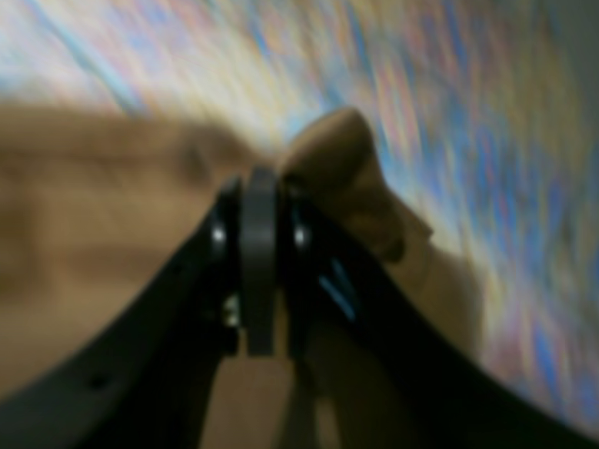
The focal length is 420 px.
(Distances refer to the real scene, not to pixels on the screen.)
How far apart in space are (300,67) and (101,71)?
6.17 inches

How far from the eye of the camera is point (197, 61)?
334 mm

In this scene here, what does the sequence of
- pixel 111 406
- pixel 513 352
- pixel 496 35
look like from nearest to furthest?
1. pixel 111 406
2. pixel 513 352
3. pixel 496 35

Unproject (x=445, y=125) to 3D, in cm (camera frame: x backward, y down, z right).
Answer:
(-34.9, -7.9, 11.6)

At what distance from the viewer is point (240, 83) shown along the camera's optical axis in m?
0.33

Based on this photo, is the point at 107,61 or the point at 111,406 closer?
the point at 111,406

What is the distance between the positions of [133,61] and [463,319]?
30.6 cm

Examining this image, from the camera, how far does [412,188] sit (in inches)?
12.51

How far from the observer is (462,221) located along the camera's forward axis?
31.3 cm

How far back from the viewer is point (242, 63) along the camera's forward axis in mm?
341

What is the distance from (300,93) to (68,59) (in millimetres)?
182

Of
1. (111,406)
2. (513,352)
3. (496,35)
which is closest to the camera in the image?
(111,406)

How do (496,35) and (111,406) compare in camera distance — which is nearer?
(111,406)

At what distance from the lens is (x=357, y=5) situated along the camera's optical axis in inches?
15.38

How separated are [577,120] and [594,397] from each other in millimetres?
227

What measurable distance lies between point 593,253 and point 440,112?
15.3 centimetres

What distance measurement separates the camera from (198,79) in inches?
12.88

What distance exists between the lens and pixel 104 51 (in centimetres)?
32.3

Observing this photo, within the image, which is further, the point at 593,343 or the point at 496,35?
the point at 496,35

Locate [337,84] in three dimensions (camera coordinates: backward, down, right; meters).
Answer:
(-0.348, -0.113, 0.030)

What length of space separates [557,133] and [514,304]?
16.4 centimetres

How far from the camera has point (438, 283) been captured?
28.8cm

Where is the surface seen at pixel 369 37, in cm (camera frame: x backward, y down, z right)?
(-37.6, -16.3, 6.0)
